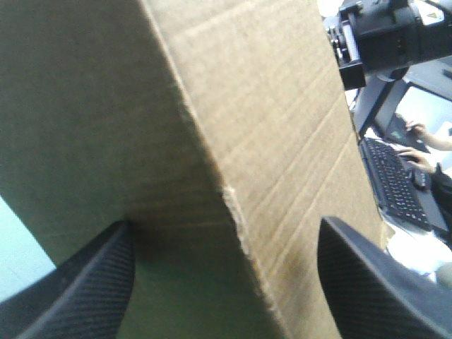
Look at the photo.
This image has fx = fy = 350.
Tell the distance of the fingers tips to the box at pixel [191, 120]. 52 millimetres.
